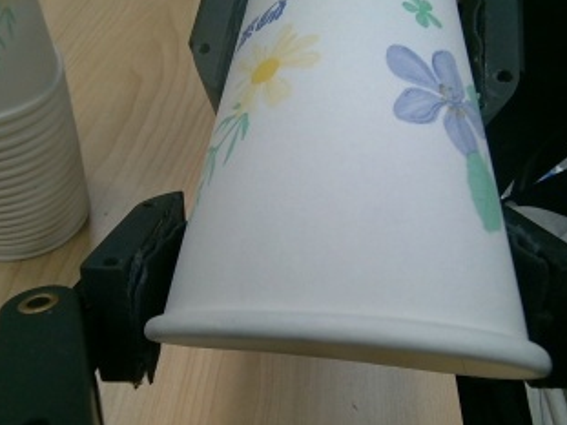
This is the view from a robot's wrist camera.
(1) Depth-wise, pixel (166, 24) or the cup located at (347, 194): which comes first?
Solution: The cup located at (347, 194) is nearer.
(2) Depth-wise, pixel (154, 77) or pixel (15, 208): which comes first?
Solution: Pixel (15, 208) is nearer.
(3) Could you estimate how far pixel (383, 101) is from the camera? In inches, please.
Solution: 2.4 inches.
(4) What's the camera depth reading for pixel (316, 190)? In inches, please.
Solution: Roughly 2.2 inches.
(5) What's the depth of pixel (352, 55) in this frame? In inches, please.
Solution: Depth: 2.5 inches.
